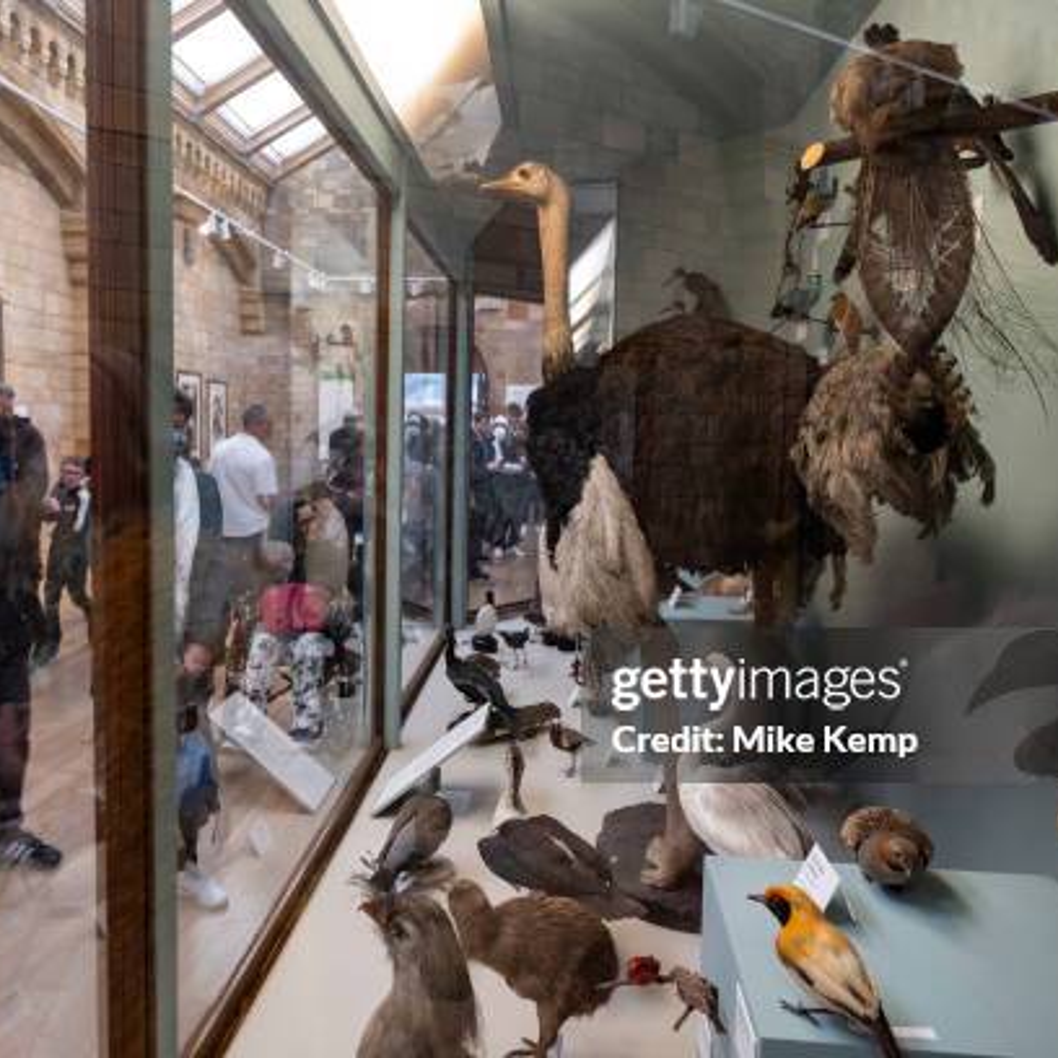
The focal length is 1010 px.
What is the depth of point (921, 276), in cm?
298.1
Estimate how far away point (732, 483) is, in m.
3.354
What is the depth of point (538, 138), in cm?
329.1
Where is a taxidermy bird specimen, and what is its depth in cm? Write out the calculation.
Pixel: (659, 452)
Edges: (535, 162), (763, 623)
Size in pixels = √((763 − 535)² + (623 − 162)²) = 514 px
Actual size ≈ 170.4 cm
Depth = focal length × actual size ÷ size in pixels = 1010 × 170.4 ÷ 514 = 334.8 cm
